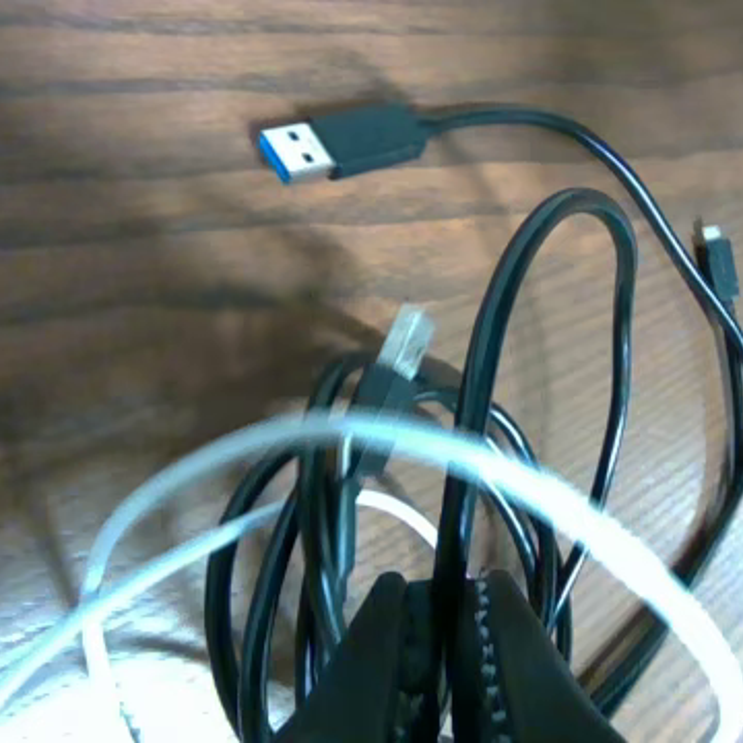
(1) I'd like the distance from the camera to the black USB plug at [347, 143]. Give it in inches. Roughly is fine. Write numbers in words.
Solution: Six inches.
